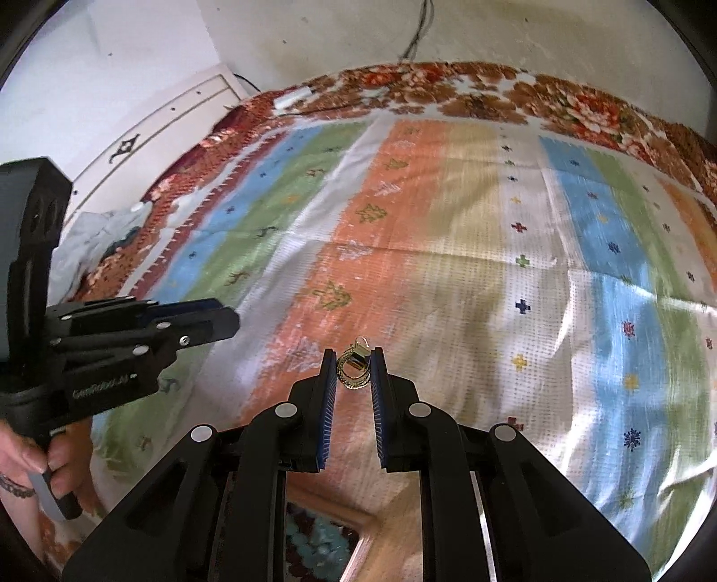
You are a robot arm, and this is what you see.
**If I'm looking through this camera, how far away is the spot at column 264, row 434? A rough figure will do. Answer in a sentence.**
In this image, the depth of the spot at column 264, row 434 is roughly 7 centimeters.

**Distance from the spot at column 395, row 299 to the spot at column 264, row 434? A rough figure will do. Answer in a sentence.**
Between the spot at column 264, row 434 and the spot at column 395, row 299, the distance is 22 centimeters.

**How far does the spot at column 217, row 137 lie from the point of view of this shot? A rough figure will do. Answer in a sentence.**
From where the picture was taken, the spot at column 217, row 137 is about 76 centimeters away.

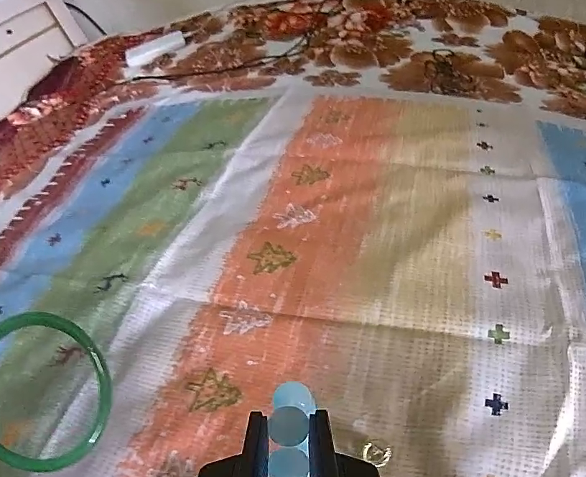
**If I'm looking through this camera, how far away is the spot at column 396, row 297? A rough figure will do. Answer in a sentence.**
In this image, the depth of the spot at column 396, row 297 is roughly 33 centimeters.

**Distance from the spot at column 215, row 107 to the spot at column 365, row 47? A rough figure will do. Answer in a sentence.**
Between the spot at column 365, row 47 and the spot at column 215, row 107, the distance is 31 centimeters.

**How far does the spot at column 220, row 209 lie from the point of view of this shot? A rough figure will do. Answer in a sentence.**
From where the picture was taken, the spot at column 220, row 209 is about 46 centimeters away.

